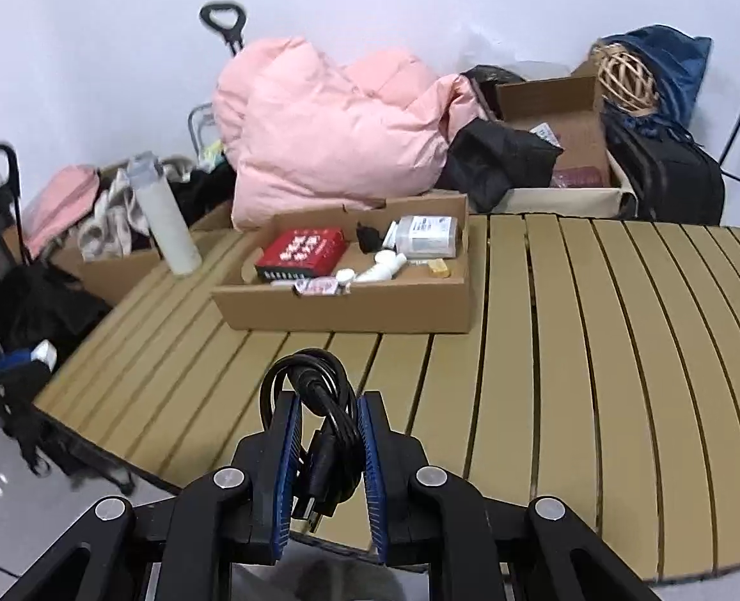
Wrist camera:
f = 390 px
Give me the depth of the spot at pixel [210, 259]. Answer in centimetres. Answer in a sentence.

From where the picture was taken, the spot at pixel [210, 259] is about 69.5 centimetres away.

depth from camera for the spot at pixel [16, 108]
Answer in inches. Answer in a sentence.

Looking through the camera, the spot at pixel [16, 108] is about 40.7 inches away.

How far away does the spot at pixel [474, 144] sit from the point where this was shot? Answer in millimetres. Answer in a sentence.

From the lens, the spot at pixel [474, 144] is about 614 millimetres away.

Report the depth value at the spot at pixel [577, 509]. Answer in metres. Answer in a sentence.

The spot at pixel [577, 509] is at a depth of 0.244 metres.

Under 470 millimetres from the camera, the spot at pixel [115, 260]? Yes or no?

no

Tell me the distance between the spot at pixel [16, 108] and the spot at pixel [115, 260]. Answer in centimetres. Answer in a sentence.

The 3D distance between the spot at pixel [16, 108] and the spot at pixel [115, 260] comes to 120.1 centimetres.

